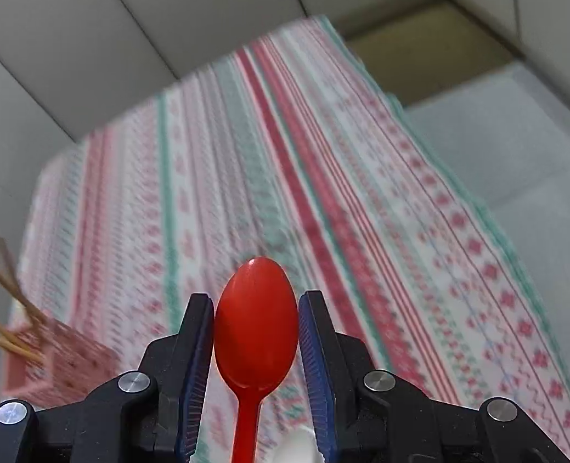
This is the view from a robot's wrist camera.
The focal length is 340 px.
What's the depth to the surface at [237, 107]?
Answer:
21.7 in.
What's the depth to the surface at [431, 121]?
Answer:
31.7 in.
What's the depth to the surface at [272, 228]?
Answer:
16.3 in.
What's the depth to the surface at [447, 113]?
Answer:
31.5 in.
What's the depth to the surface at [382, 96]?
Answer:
18.4 in.
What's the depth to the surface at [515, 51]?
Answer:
31.9 in.
